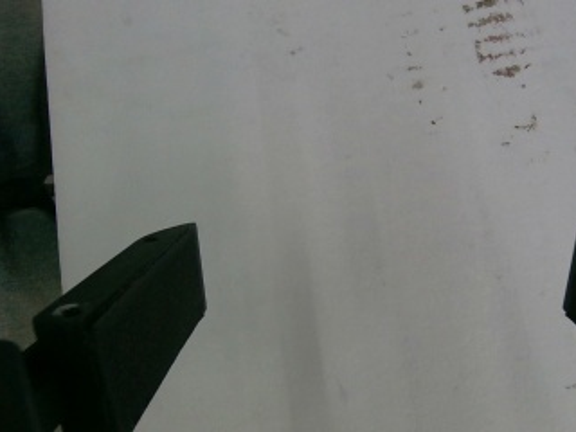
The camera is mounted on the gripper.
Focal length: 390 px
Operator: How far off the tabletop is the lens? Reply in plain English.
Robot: The camera is at 189 mm.
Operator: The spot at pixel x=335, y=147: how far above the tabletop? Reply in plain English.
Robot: It's 0 mm up.
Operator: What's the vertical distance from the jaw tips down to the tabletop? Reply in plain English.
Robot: I'd estimate 79 mm.
